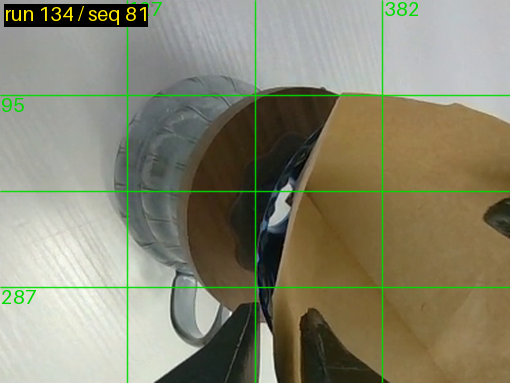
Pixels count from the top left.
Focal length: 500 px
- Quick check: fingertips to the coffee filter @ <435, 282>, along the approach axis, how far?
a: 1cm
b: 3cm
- b
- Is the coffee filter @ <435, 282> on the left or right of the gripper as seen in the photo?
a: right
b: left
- a
